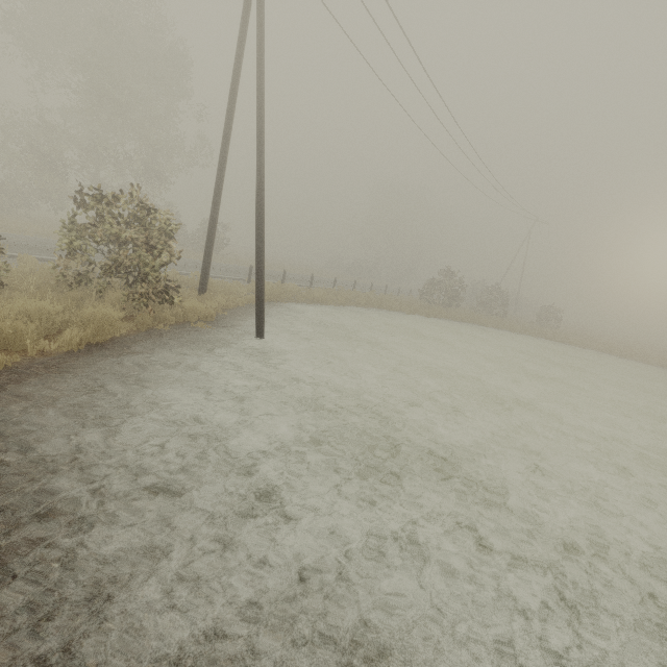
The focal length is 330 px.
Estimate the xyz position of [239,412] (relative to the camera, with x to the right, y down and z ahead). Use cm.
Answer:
(-154, 128, 544)

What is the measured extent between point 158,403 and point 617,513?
288 inches

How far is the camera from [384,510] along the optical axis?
13.3 ft

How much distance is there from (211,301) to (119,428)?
22.7ft

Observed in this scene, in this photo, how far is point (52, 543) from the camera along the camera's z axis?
8.91 ft

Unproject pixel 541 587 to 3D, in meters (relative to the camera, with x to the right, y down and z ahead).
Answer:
(2.18, 2.66, 3.49)

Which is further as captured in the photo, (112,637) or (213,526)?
(213,526)

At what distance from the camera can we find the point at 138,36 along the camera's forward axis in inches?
1010

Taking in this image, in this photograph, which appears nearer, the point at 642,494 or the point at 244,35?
the point at 642,494

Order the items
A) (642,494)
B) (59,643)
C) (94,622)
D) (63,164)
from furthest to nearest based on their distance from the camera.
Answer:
1. (63,164)
2. (642,494)
3. (94,622)
4. (59,643)

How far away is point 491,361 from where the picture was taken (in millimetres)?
14406

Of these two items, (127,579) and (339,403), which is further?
(339,403)

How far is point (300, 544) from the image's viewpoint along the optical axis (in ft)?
10.8

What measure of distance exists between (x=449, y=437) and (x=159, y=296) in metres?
7.35

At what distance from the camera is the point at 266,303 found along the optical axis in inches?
593

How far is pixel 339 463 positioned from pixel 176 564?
240cm

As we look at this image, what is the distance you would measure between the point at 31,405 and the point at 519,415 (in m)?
9.73

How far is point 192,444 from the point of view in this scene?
4.36m

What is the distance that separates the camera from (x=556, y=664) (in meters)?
2.76

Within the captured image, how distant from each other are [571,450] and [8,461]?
9280 millimetres

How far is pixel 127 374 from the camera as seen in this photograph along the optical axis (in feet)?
18.8

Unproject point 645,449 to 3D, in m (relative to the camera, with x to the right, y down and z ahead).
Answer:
(7.66, 2.85, 8.19)

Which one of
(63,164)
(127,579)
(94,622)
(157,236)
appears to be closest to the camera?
(94,622)
